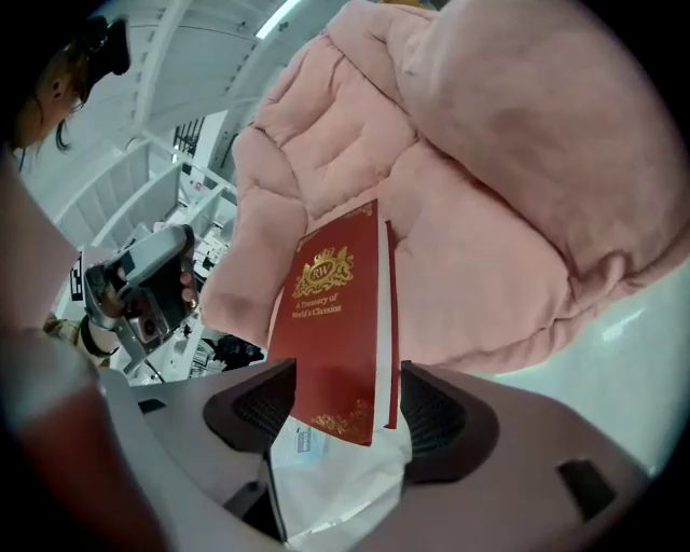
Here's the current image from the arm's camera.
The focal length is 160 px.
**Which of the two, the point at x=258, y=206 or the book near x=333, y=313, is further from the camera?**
the point at x=258, y=206

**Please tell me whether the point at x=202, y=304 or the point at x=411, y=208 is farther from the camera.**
the point at x=202, y=304

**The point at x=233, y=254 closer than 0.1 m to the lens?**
no

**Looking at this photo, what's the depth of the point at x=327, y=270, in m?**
roughly 0.205 m

